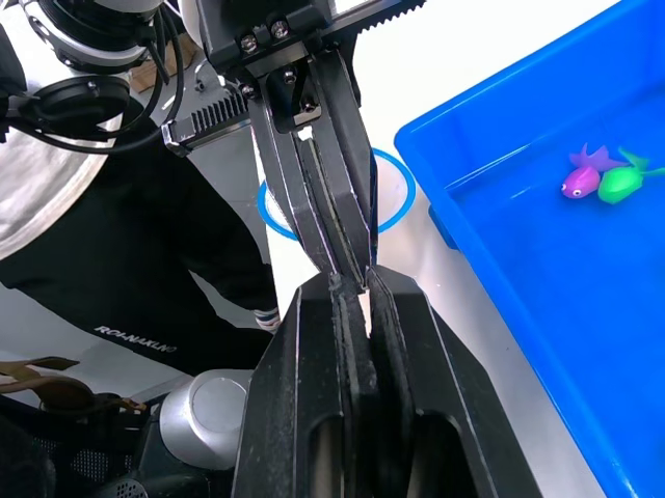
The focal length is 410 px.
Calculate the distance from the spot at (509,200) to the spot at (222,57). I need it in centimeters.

21.1 cm.

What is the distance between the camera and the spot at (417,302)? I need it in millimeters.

74 mm.

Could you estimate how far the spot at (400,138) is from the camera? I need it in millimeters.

241 mm.

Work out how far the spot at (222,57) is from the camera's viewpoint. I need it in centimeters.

11.8 cm.

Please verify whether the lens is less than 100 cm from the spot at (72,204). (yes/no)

Yes.

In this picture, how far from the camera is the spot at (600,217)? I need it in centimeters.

23.7 cm.

